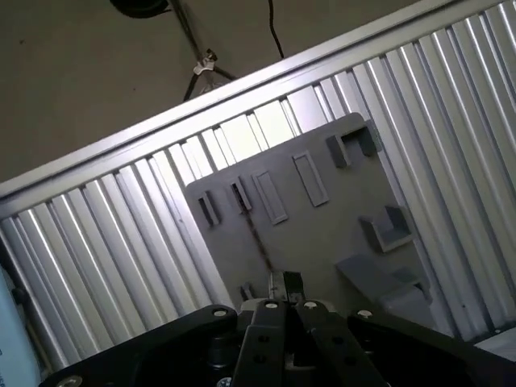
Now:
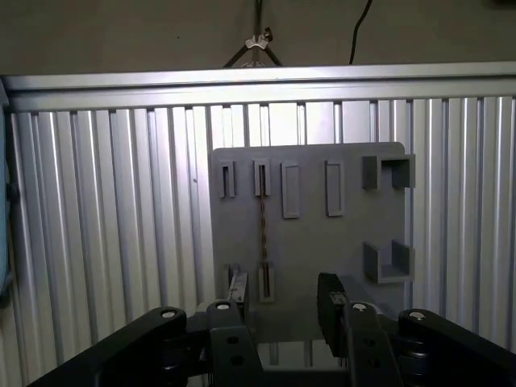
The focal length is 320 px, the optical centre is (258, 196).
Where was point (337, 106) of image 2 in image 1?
[284, 102]
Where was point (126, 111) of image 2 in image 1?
[95, 182]
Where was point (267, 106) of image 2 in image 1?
[219, 128]
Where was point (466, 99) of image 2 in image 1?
[402, 48]
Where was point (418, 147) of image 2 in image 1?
[375, 109]
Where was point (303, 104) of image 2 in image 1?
[252, 112]
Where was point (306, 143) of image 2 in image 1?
[269, 147]
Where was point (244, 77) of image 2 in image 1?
[188, 110]
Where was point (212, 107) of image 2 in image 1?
[170, 148]
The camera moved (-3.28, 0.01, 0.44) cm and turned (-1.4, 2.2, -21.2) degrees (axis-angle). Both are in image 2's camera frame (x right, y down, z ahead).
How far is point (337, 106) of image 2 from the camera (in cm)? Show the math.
In image 1: (284, 102)
Lens distortion: small
Corrected for the turn = (284, 102) rotated by (1.4, -2.2, 21.2) degrees = (306, 108)
Shift in x = 306 - 337 = -31 px
Pixels from centre = 306 - 258 = 48 px
Depth = (focal length * move right - pixels from centre * move ahead) / shift = (320 * (-3.28) - 48 * 0.44) / (-31) = (-1049.6 - 21.12) / (-31) = -1070.72 / (-31) = 34.5 cm
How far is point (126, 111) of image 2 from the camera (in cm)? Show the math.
In image 1: (95, 182)
Lens distortion: small
Corrected for the turn = (95, 182) rotated by (1.4, -2.2, 21.2) degrees = (97, 112)
Shift in x = 97 - 126 = -29 px
Pixels from centre = 97 - 258 = -161 px
Depth = (focal length * move right - pixels from centre * move ahead) / shift = (320 * (-3.28) - (-161) * 0.44) / (-29) = (-1049.6 - (-70.84)) / (-29) = -978.76 / (-29) = 33.8 cm
